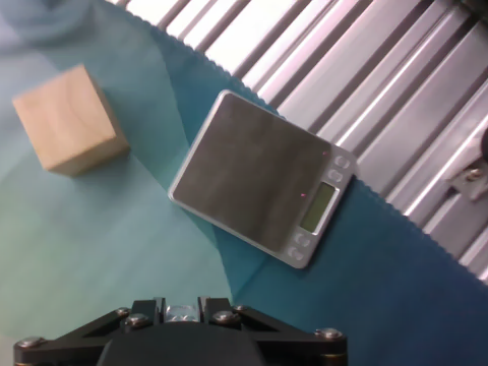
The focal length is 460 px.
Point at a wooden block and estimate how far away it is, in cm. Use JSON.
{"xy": [69, 120], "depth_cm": 34.0}
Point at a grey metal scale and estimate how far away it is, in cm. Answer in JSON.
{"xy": [264, 178], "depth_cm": 37.4}
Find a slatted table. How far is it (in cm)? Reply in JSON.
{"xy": [389, 82], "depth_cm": 39.4}
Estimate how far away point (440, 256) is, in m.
0.378
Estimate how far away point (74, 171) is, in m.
0.380
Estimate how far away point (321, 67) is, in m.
0.397
